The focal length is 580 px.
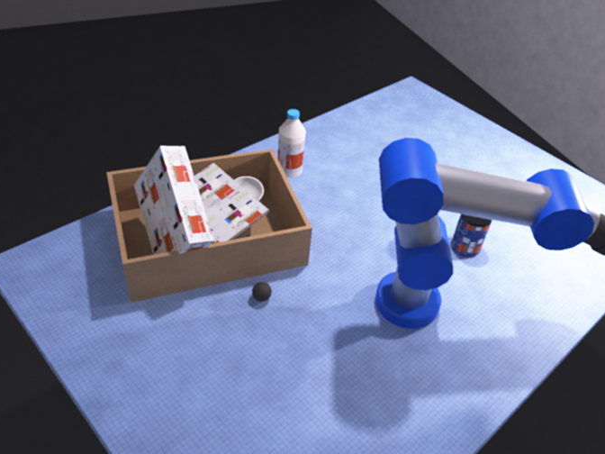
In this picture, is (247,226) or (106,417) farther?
(247,226)

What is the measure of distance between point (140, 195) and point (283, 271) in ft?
1.190

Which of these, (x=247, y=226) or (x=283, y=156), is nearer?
(x=247, y=226)

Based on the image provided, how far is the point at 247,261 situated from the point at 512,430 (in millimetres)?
1385

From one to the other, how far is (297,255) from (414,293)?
0.282m

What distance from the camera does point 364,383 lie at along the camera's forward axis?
1.142 m

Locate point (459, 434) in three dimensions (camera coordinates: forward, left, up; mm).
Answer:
(1076, -293, -387)

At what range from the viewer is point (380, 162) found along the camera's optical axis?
1.080 m

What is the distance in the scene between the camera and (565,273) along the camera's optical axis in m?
1.398

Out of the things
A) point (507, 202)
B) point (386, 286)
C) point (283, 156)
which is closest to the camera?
point (507, 202)

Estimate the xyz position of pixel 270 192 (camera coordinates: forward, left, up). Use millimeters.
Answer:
(1537, 84, 91)

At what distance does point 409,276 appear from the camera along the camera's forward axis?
1.147 m

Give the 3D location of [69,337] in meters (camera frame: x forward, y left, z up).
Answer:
(1.177, 0.462, -0.219)

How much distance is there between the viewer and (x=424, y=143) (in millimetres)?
1061

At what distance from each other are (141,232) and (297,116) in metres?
0.480

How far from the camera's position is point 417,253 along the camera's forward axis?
43.52 inches

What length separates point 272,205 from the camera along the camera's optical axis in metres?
1.499

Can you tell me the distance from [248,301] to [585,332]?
0.749 m

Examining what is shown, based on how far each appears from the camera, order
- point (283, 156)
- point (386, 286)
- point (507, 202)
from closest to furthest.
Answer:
point (507, 202) < point (386, 286) < point (283, 156)

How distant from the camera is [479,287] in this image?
134.5cm

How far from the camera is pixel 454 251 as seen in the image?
142.7 cm

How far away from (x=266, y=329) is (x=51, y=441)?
3.882 ft
